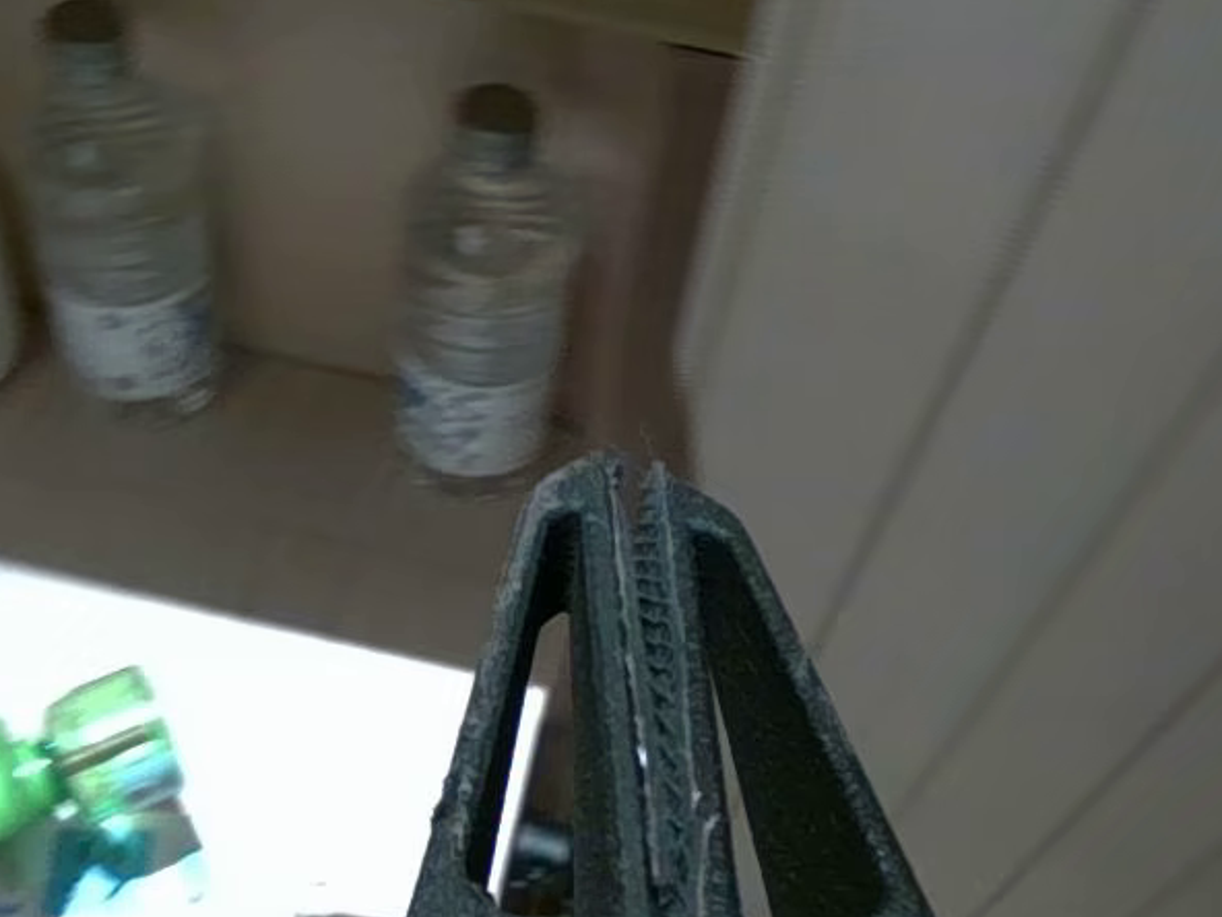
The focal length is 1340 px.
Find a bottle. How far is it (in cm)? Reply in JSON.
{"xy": [118, 139], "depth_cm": 54.1}
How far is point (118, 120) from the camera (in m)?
0.539
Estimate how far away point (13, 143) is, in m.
0.622
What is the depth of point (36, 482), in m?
0.639
